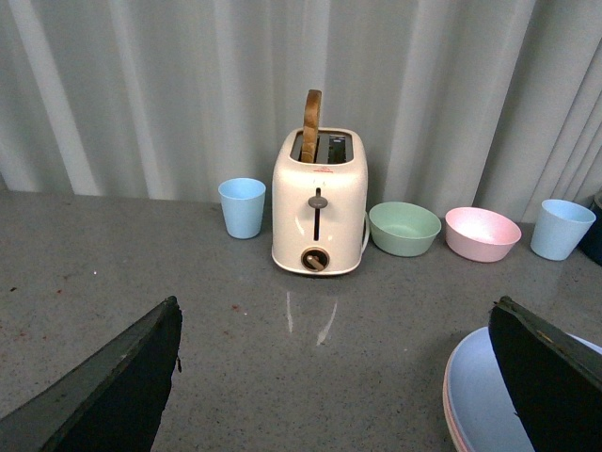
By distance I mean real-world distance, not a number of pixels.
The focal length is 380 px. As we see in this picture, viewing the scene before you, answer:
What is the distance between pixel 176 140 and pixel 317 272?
38.8cm

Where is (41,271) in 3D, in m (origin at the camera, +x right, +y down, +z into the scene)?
(-0.383, 0.059, 0.550)

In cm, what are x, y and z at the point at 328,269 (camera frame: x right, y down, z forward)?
(4.0, 5.4, 53.1)

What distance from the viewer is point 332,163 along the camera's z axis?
0.534 metres

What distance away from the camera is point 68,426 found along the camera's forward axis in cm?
5.8

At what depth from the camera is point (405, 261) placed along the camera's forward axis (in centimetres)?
60.3

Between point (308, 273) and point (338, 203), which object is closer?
point (338, 203)

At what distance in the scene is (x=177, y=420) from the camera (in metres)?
0.358

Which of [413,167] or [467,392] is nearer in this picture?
[467,392]

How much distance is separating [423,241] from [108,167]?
2.026 ft

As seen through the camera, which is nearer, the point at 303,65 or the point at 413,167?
the point at 303,65

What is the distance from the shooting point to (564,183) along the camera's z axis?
668mm

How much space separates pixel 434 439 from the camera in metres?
0.351

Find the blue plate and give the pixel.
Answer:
(482,406)

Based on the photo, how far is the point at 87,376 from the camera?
6.9cm

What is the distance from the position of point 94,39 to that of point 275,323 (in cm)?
55.3

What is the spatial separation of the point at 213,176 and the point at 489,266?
1.707 ft

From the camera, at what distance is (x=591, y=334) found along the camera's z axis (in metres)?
0.477
